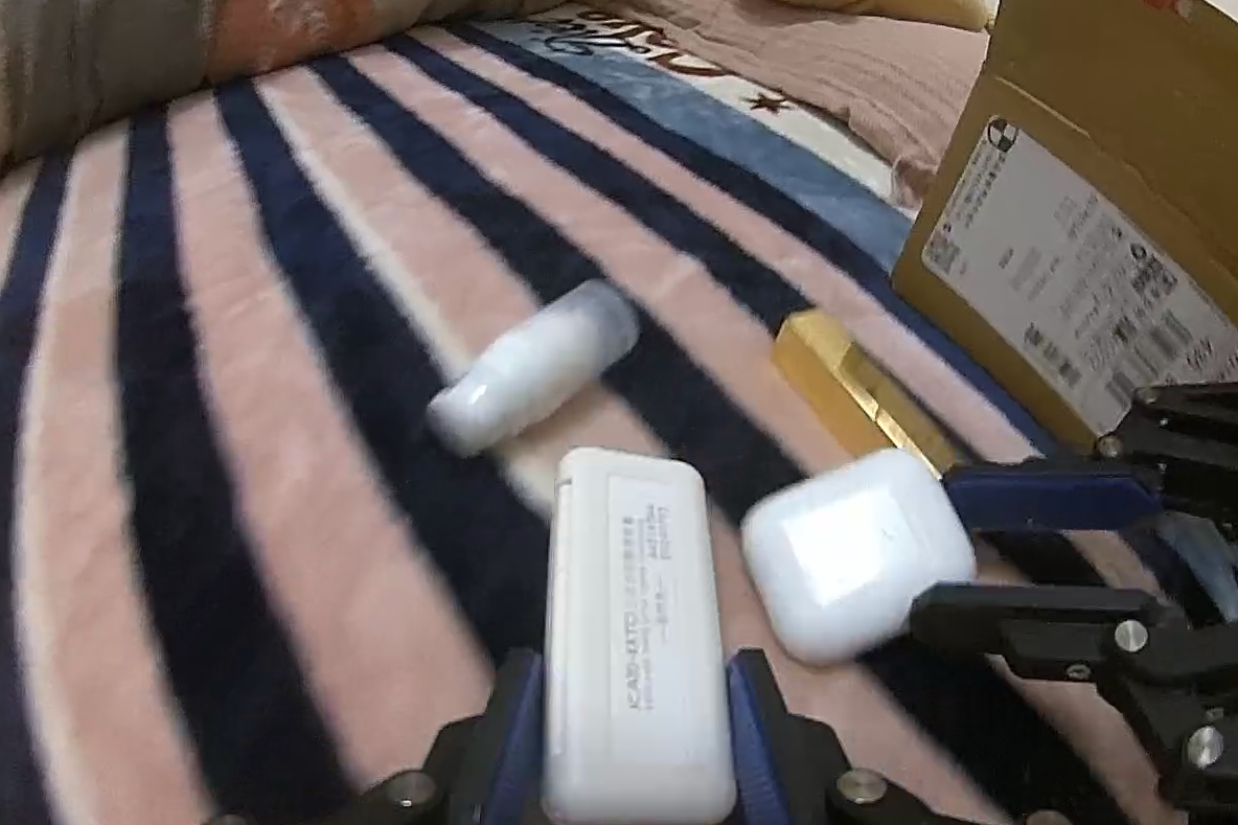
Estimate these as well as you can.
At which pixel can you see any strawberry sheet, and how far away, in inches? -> not found
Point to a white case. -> (853, 557)
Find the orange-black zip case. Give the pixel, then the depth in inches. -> not found
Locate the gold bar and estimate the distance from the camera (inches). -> (858, 395), 7.1 in
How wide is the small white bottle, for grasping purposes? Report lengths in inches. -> about 1.0 in
